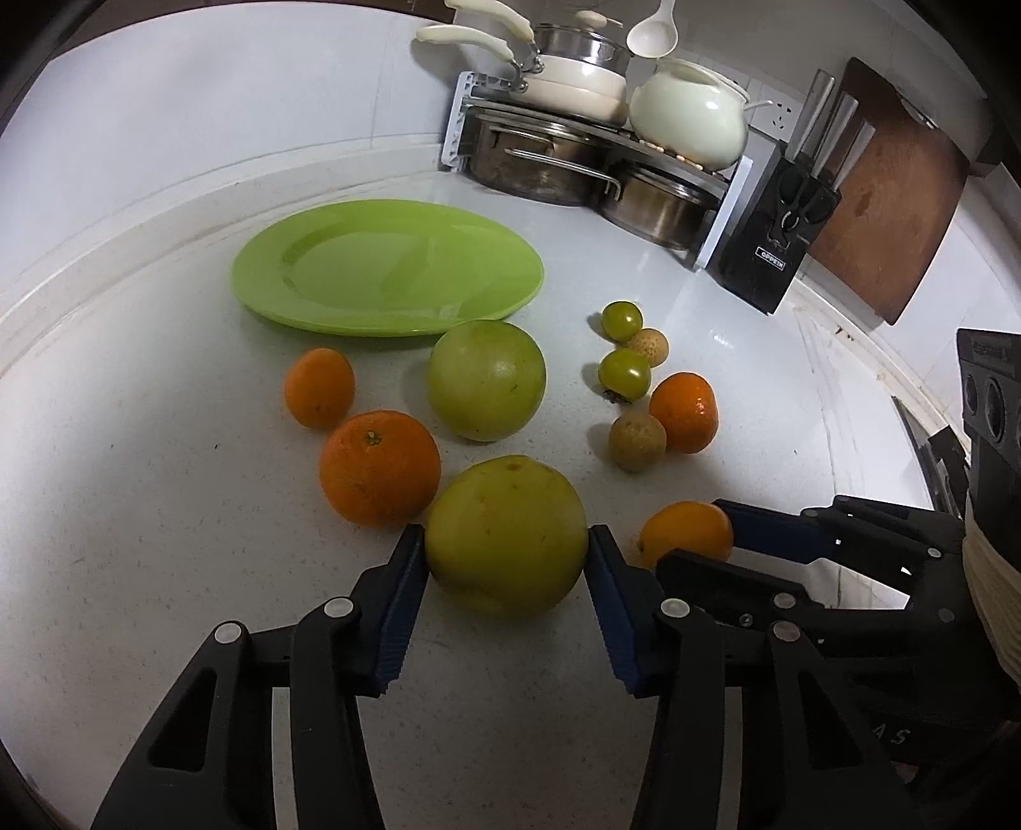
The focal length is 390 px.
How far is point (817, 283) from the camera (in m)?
0.474
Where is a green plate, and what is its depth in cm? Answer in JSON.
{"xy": [374, 266], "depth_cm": 25.1}
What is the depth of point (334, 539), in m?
0.129
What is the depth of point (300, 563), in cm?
12.0
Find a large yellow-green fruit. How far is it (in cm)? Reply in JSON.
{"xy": [508, 531], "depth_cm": 9.6}
